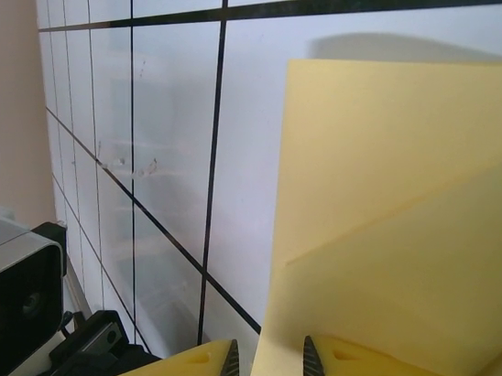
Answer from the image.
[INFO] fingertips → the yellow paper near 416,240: 4.7 cm
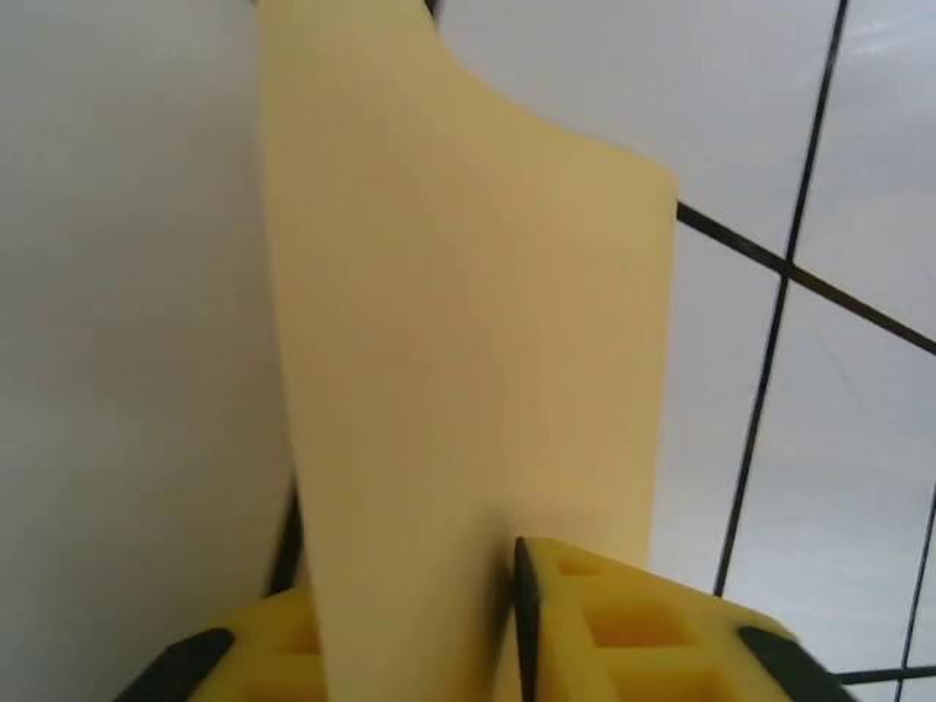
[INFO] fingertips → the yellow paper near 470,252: 5.1 cm
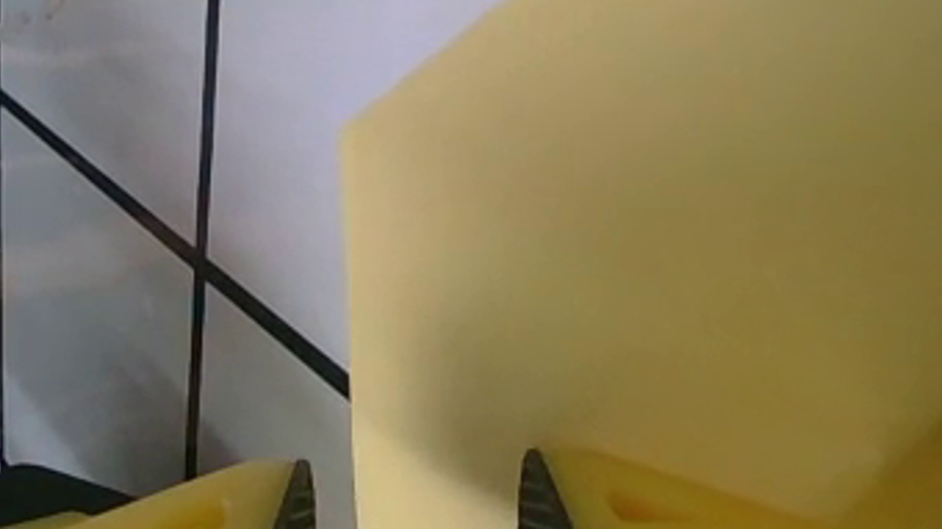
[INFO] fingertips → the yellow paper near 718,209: 3.6 cm
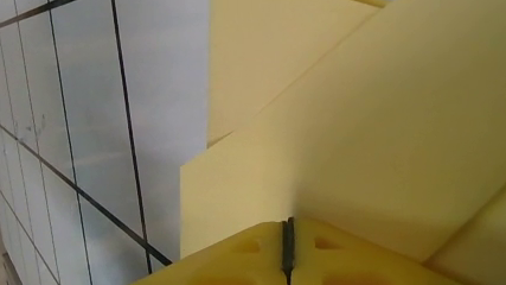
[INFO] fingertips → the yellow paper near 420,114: 4.1 cm
